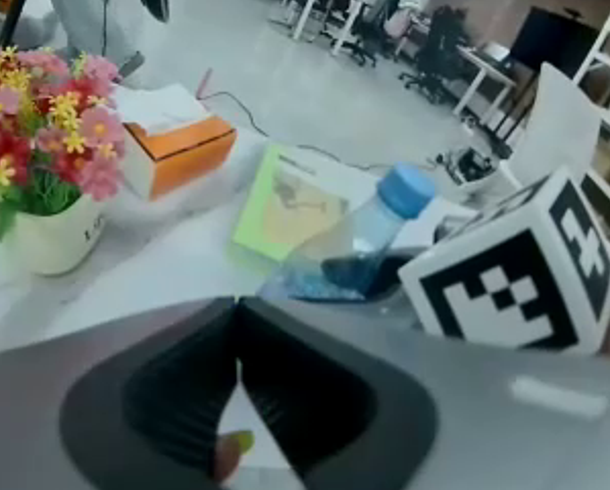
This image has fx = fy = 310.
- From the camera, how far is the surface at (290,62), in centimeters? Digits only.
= 224
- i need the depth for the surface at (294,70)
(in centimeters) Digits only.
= 216
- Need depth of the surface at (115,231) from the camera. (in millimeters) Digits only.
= 303
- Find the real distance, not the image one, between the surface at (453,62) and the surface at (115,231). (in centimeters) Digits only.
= 454
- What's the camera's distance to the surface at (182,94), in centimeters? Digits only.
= 34
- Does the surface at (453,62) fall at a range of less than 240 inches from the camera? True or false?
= True
